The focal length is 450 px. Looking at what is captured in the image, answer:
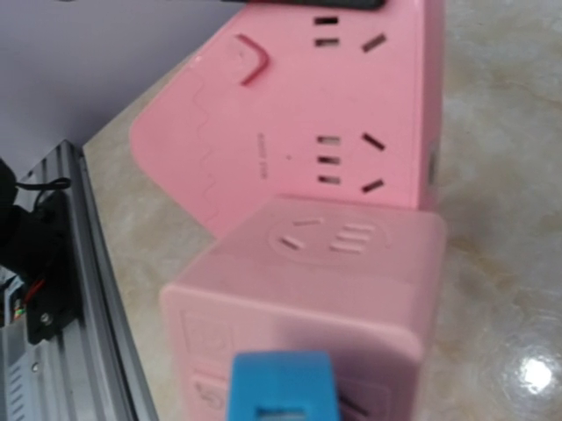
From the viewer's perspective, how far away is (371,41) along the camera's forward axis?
4.57 inches

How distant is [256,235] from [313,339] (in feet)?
0.127

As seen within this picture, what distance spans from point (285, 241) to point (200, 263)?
0.022m

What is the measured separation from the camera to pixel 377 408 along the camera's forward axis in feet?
0.272

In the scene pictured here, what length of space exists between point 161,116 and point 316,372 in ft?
0.396

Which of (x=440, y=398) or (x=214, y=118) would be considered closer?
(x=214, y=118)

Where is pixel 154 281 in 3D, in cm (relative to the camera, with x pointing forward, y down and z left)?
(36.8, 6.0, 10.2)

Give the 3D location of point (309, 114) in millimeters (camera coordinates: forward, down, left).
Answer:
(131, -29, -10)

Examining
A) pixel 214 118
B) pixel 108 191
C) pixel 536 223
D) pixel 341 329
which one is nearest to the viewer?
pixel 341 329

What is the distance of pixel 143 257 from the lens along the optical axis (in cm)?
39.1

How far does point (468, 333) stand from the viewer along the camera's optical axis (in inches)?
9.17

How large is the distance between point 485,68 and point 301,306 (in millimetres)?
318

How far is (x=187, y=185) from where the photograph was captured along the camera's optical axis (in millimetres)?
165

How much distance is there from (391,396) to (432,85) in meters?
0.085

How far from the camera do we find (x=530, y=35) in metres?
0.322

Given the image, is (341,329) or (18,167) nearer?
(341,329)

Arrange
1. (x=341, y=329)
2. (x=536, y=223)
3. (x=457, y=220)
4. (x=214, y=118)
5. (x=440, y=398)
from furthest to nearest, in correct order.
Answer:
(x=457, y=220), (x=536, y=223), (x=440, y=398), (x=214, y=118), (x=341, y=329)

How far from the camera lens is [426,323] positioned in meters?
0.083

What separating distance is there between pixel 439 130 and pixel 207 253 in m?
0.082

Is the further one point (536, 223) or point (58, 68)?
point (58, 68)

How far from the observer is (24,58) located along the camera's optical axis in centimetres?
51.3

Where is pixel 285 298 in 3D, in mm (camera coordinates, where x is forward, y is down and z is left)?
(87, 17, -2)

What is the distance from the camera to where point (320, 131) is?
131 millimetres
